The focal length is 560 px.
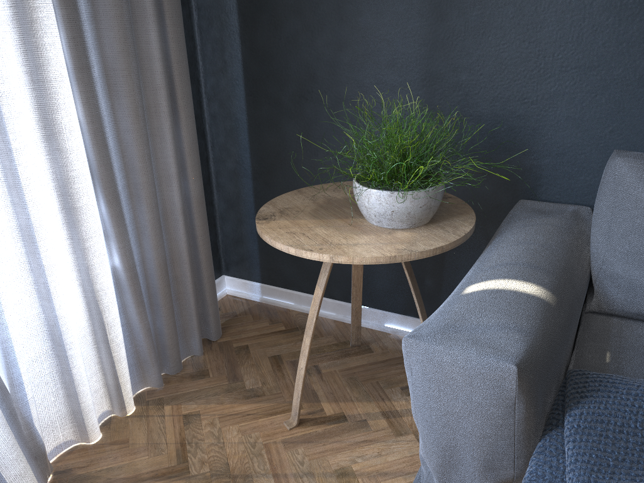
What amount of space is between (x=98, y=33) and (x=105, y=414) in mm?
1092

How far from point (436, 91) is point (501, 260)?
68cm

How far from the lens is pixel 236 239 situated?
2.30 m

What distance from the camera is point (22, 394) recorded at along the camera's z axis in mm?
1366

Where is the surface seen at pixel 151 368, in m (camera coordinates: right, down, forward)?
(-0.55, 0.38, 1.78)

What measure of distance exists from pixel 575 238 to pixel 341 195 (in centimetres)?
65

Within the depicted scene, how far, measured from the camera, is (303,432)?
5.30 feet

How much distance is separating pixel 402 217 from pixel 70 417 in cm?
107

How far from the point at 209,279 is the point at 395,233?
0.84 m

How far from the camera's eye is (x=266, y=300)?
7.61 ft

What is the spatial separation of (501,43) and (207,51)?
1035mm

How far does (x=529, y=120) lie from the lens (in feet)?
5.25

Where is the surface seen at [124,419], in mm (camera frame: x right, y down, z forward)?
(-601, 513, 1694)

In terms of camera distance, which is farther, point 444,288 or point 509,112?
point 444,288

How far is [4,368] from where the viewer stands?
1331 mm

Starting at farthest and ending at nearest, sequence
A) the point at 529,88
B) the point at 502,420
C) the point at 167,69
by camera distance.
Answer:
1. the point at 167,69
2. the point at 529,88
3. the point at 502,420

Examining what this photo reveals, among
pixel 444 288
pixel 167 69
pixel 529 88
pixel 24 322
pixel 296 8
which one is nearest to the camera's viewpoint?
pixel 24 322

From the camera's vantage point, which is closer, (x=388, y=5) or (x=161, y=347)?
(x=388, y=5)

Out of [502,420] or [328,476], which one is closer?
[502,420]

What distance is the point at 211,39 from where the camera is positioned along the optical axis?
1.99m

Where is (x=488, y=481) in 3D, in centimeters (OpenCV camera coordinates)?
(30, 41, 100)

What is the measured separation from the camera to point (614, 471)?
0.89 m

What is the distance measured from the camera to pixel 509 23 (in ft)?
5.02
